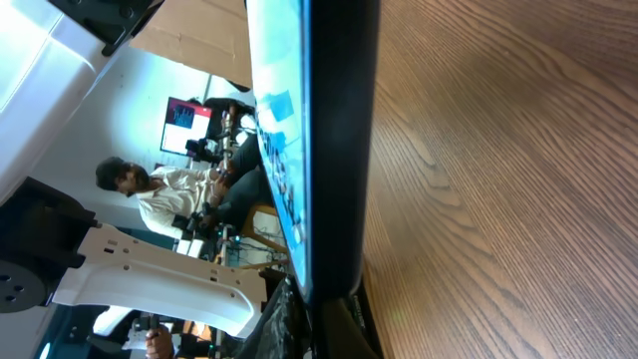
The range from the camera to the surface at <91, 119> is 3334 millimeters.
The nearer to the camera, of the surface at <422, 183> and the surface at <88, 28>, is the surface at <88, 28>.
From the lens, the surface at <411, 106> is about 466 millimeters away.
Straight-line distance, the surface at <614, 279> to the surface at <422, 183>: 212 millimeters.
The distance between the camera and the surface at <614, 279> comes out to 215 millimeters.
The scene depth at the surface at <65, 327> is 3310 millimeters.
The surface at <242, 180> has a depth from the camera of 1839 millimeters.
